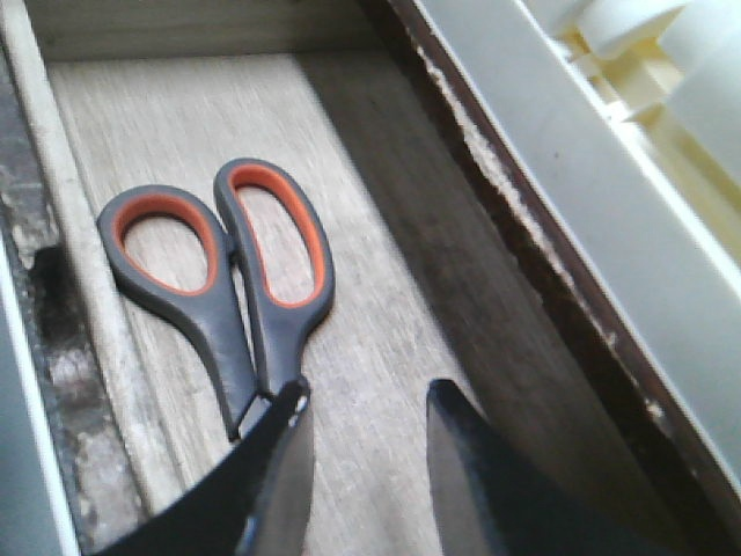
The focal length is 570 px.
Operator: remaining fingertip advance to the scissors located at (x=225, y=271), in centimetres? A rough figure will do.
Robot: Around 8 centimetres.
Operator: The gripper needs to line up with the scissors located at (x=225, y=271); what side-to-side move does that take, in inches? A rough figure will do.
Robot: Left 2 inches.
